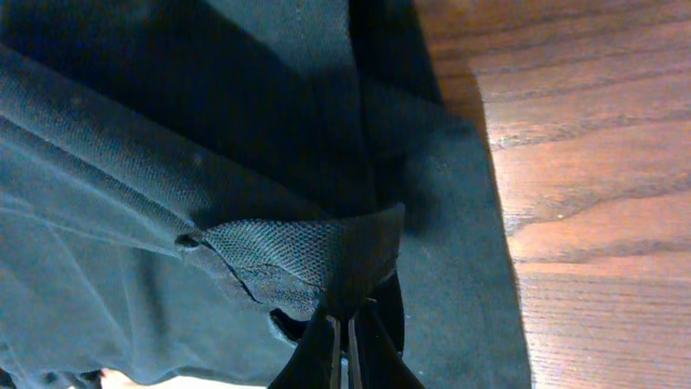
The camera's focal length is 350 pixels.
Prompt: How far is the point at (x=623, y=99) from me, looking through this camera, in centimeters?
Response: 9.7 centimeters

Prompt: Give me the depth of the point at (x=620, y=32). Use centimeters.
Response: 9.0 centimeters

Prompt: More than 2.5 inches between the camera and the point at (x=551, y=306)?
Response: yes

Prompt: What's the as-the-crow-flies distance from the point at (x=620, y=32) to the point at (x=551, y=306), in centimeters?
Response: 10.5 centimeters

